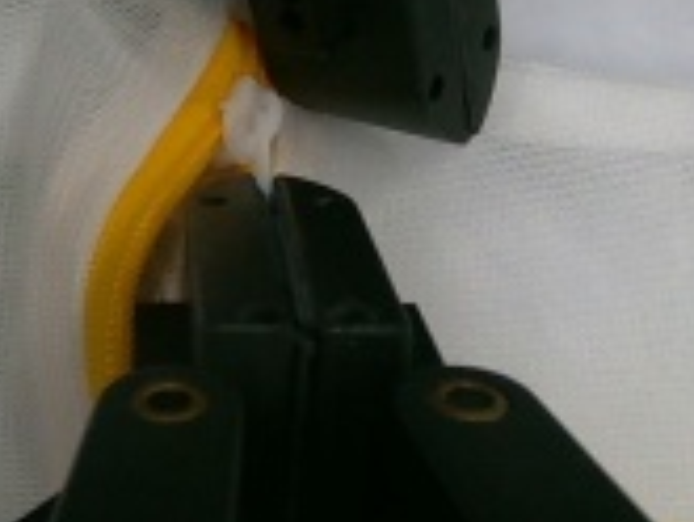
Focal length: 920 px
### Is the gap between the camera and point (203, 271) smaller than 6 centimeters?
no

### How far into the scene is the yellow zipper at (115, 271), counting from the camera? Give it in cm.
~9 centimeters

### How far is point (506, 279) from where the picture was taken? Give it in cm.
~13 centimeters

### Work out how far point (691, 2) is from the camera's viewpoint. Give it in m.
~0.15 meters

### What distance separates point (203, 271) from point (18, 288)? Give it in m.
~0.03 meters

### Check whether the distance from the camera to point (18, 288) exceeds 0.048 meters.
yes

